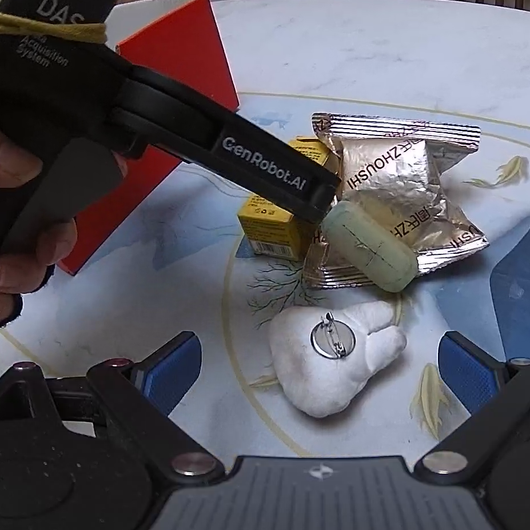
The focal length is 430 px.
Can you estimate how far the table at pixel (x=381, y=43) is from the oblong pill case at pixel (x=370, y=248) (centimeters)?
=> roughly 30.2 centimetres
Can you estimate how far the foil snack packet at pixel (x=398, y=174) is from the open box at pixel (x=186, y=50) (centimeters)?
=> roughly 18.7 centimetres
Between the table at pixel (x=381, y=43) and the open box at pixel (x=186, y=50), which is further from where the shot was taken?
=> I'd go with the table.
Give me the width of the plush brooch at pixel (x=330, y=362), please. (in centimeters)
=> Something like 5.3 centimetres.
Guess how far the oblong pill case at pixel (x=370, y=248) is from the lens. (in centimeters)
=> I'd say 19.5 centimetres.
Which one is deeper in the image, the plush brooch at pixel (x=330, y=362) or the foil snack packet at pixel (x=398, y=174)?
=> The more distant is the foil snack packet.
